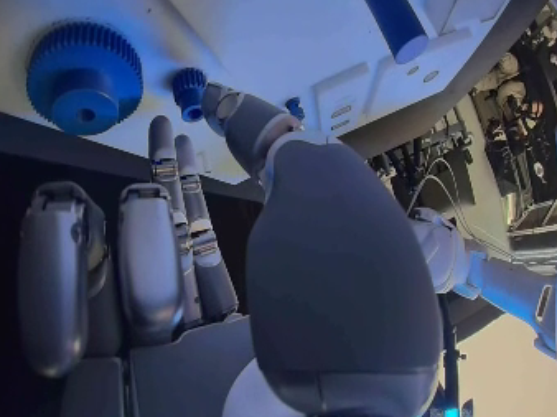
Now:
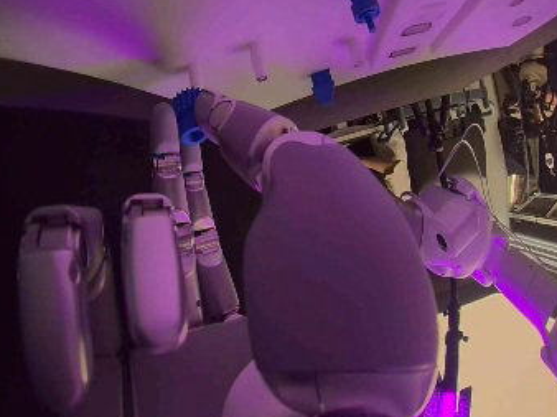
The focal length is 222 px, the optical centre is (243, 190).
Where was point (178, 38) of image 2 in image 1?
[195, 140]
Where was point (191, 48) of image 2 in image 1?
[202, 144]
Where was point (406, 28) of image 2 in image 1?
[334, 112]
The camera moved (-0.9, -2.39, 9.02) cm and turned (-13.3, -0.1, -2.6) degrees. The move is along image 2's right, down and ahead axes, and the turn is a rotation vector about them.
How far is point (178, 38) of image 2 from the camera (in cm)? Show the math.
Same point in image 1: (195, 140)
Lens distortion: too large to triangulate
Depth by eye ≈ 10.2 cm
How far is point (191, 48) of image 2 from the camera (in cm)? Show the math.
Same point in image 1: (202, 144)
Lens distortion: too large to triangulate
Depth by eye ≈ 11.5 cm
